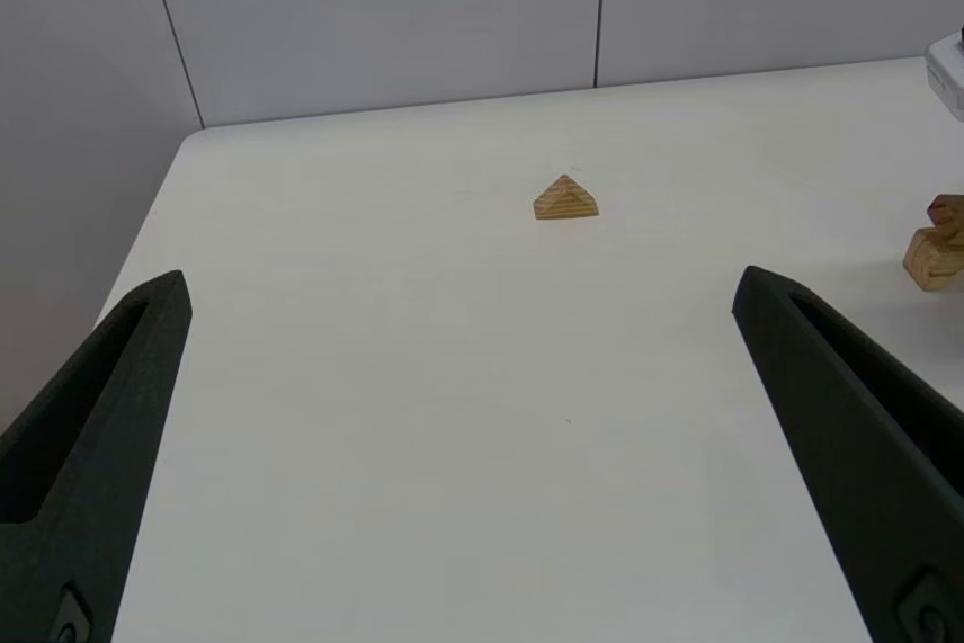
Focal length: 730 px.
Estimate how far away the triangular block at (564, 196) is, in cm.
55.7
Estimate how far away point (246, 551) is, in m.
0.36
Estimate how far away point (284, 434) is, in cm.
41.7
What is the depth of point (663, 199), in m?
0.56
